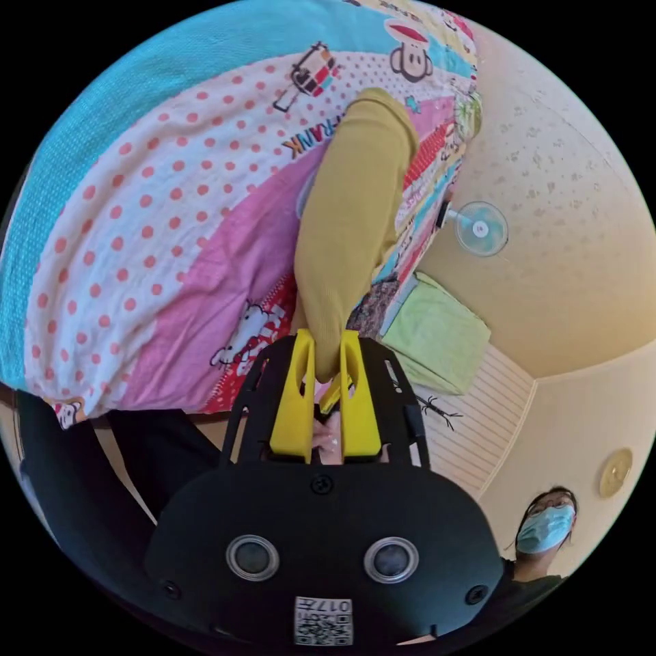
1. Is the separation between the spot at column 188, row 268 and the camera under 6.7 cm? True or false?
False
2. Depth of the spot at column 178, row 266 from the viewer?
Its depth is about 9.4 cm.
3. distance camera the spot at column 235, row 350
18.0 cm, roughly.
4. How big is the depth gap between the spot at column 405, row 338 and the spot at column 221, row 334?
About 153.9 cm.
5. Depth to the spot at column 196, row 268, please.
Close to 10.6 cm.
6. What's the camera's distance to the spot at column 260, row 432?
I'd say 6.5 cm.
